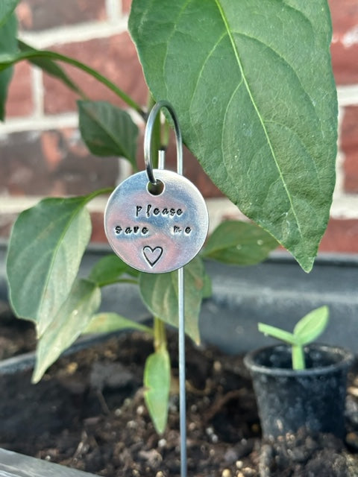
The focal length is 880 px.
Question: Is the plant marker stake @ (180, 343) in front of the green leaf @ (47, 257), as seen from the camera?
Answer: Yes.

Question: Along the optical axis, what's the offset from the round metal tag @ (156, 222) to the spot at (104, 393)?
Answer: 5.0in.

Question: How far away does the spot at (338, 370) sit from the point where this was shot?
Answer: 13.2in.

